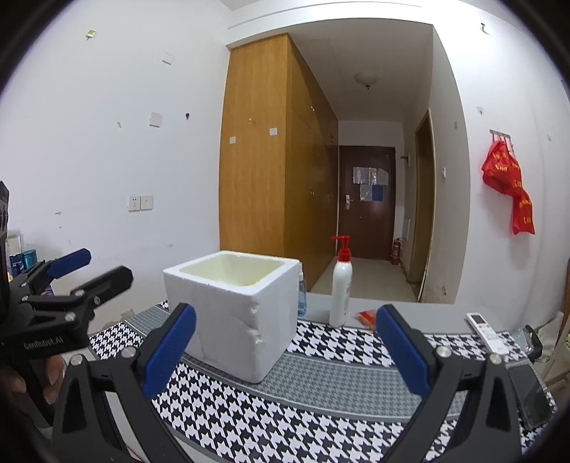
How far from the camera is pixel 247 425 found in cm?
20.1

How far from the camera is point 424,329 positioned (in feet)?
1.286

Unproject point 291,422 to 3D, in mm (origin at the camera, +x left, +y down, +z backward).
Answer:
(-9, 230, -210)

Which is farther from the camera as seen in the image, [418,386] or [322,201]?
[322,201]

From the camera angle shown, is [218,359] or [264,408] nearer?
[264,408]

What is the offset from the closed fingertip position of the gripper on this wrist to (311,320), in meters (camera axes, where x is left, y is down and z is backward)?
(-0.060, 0.143, -0.350)

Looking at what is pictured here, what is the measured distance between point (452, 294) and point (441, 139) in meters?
1.274

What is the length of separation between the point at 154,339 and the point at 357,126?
420.7 centimetres

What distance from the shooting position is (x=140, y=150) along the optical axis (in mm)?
982

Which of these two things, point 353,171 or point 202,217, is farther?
point 353,171

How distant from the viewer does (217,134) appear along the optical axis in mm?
1590

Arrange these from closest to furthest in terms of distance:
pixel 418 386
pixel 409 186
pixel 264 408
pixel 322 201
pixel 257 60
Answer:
pixel 418 386, pixel 264 408, pixel 257 60, pixel 322 201, pixel 409 186

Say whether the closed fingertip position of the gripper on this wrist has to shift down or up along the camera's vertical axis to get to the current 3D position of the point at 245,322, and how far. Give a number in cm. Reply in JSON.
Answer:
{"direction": "down", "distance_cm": 6.5}

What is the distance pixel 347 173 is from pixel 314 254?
1966 millimetres

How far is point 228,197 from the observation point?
5.577ft

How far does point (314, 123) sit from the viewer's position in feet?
6.867

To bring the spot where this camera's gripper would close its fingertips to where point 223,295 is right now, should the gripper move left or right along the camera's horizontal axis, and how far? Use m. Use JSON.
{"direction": "left", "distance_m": 0.079}

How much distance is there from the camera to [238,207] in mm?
1675

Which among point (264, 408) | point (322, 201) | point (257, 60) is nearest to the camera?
point (264, 408)

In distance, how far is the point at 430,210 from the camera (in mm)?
2262

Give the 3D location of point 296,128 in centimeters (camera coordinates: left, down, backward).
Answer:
(-9.7, -93.4, -162.1)

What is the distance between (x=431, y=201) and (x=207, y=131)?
2566 mm

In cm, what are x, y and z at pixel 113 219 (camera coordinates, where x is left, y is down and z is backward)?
(91.3, -12.4, -89.6)

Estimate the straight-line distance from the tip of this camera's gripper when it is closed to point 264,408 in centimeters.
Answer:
21.8

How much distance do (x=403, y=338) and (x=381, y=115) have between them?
3950 millimetres

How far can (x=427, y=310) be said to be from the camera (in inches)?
18.61

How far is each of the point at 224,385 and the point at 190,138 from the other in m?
1.542
